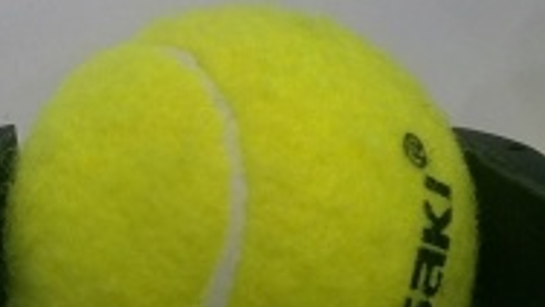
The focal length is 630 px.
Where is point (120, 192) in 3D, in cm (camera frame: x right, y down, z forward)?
(-1.5, 0.4, 6.0)

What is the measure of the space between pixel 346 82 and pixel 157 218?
0.078ft

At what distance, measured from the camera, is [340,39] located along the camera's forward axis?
73mm

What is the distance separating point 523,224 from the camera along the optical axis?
0.281 feet

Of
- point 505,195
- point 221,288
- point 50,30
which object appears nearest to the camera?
point 221,288

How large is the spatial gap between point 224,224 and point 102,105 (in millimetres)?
19

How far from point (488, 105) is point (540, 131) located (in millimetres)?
18

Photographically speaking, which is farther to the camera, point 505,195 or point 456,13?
point 456,13

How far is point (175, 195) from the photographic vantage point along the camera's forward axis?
2.31 inches

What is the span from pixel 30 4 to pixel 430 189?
0.536 ft

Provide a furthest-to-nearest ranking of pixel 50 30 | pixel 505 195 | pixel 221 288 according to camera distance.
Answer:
pixel 50 30
pixel 505 195
pixel 221 288

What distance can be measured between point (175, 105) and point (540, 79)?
192 mm

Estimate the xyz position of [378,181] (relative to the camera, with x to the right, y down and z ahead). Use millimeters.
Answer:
(10, 3, 62)

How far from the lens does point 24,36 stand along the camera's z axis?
7.31 inches

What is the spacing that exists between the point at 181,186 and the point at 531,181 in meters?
0.050

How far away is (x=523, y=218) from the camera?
8.6 centimetres

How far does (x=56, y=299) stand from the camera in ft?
0.207

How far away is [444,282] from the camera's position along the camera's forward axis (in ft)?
0.222

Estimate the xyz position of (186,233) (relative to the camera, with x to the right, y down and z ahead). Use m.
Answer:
(-0.008, 0.007, 0.058)

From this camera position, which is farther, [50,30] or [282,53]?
[50,30]

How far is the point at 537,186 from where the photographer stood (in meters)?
0.085

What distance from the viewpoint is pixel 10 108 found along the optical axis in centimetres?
17.2
